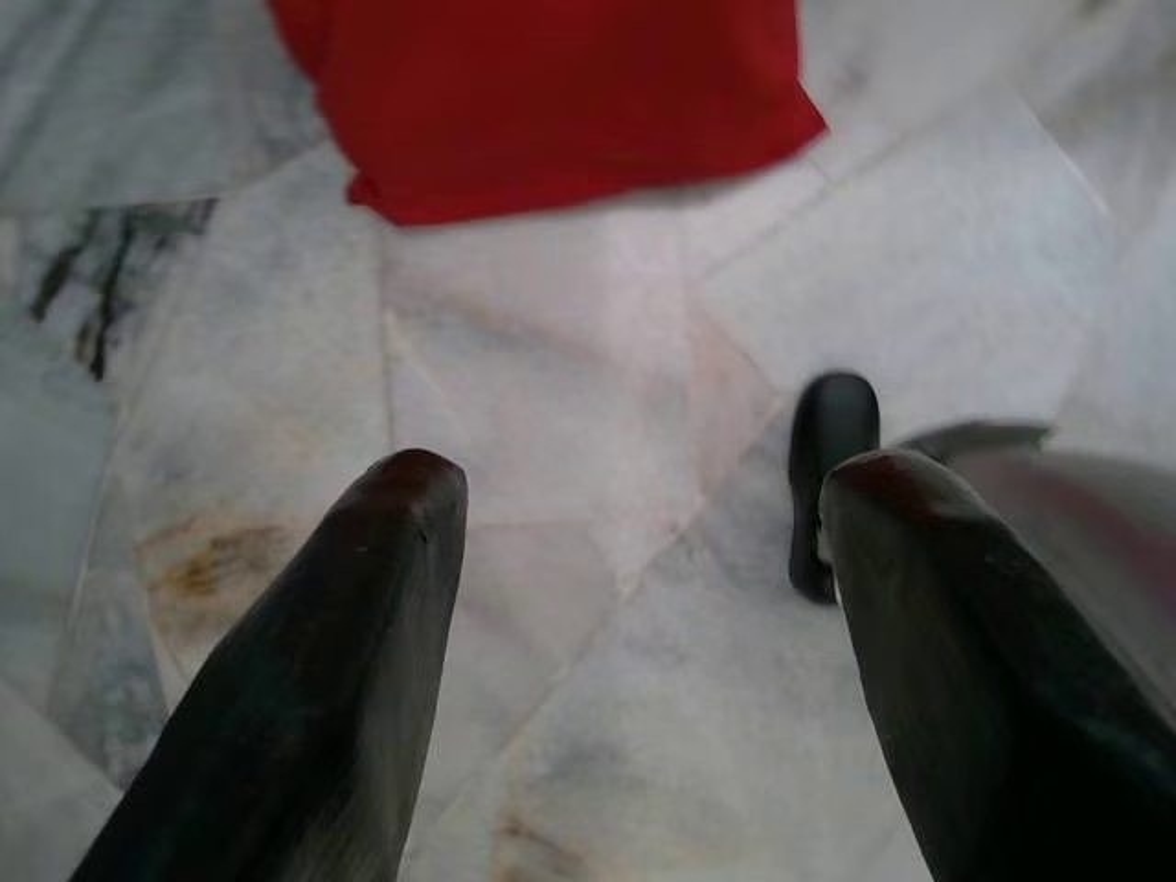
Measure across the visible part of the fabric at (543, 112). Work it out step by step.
Real span ~ 36.9 cm
Edge pixels: (324, 112), (816, 112)
Span in the image = 816 - 324 = 492 px
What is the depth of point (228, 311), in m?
0.665
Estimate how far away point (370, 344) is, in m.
0.655
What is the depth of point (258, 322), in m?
0.663
